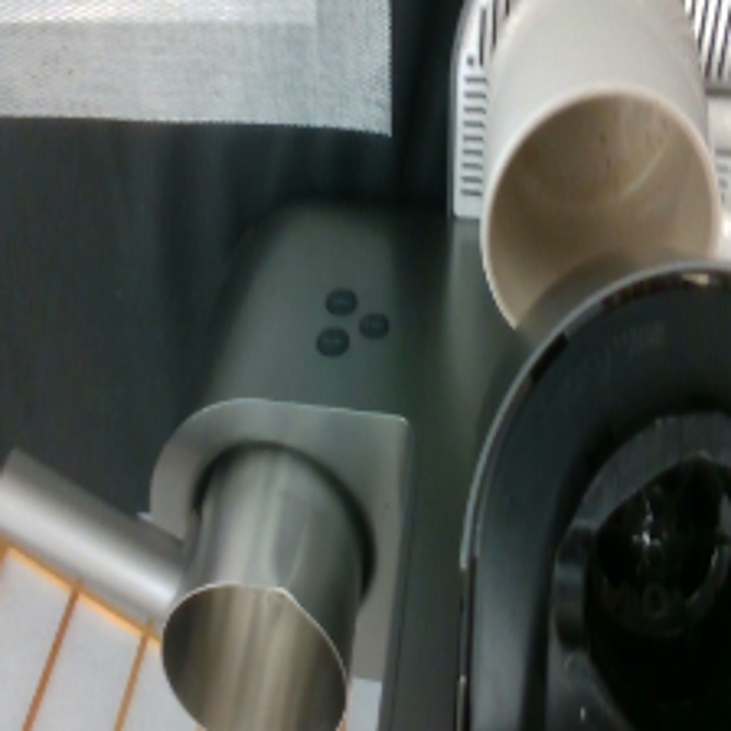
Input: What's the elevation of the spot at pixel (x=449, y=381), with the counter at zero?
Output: 11.0 centimetres
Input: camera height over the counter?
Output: 39.9 centimetres
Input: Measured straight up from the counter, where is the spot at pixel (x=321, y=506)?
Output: 14.1 centimetres
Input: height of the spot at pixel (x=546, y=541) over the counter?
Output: 26.6 centimetres
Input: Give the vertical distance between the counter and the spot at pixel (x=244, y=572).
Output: 18.0 centimetres
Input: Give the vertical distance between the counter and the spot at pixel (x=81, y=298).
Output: 0.0 centimetres
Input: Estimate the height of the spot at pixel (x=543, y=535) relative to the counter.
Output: 26.5 centimetres
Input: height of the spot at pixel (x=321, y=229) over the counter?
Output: 3.2 centimetres
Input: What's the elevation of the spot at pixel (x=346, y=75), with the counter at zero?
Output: 0.0 centimetres
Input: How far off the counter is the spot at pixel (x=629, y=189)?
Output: 3.1 centimetres
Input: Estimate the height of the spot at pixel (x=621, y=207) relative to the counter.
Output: 3.4 centimetres
